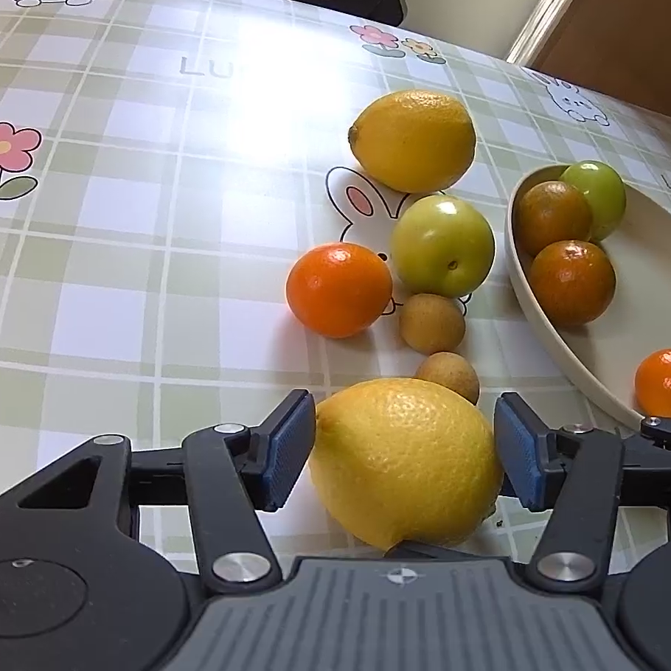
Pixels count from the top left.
[request] Which way should the wrist shift in the image, right or left, to go from hovering above the green fruit at <442, 245> to hovering above the small orange fruit at <669, 383>?
[reply] Right.
[request] If the green fruit at <442, 245> were shoved straight toward the small orange fruit at <669, 383>, which way would it slide in the camera's view, left or right?
[reply] Right.
